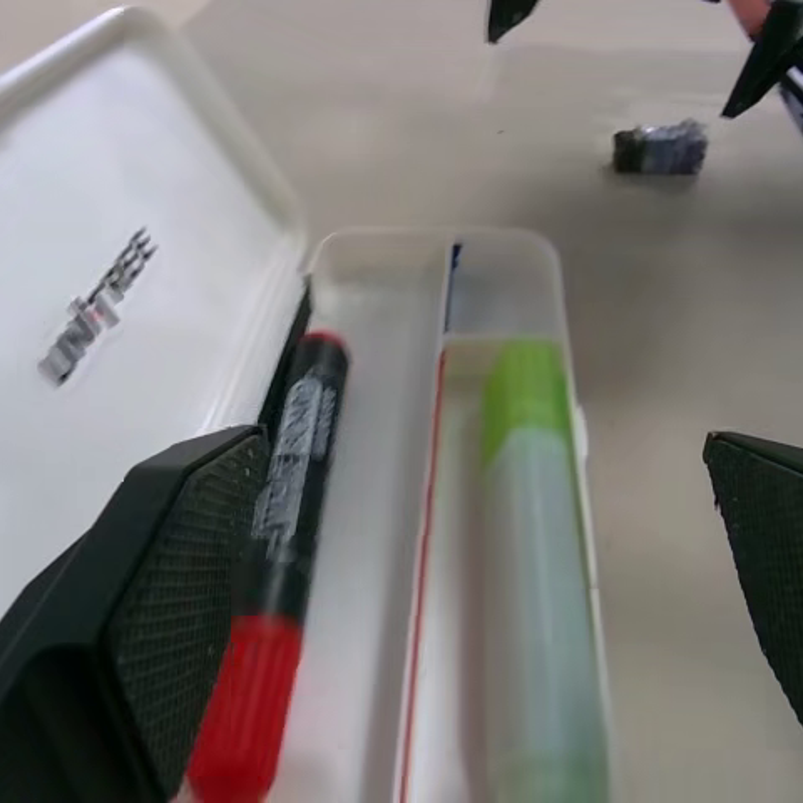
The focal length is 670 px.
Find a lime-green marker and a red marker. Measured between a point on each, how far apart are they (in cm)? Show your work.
Lime-green marker: at (542, 701), depth: about 12.7 cm
Red marker: at (238, 745), depth: about 12.1 cm
Gap across the image: about 5.7 cm
Depth gap = 12.7 - 12.1 = 0.6 cm
Straight-line distance = sqrt(gap across the image^2 + depth gap^2) = sqrt(5.7^2 + 0.6^2) = 5.7 cm
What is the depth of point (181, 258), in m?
0.183
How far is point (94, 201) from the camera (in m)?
0.161
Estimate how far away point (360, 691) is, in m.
0.142
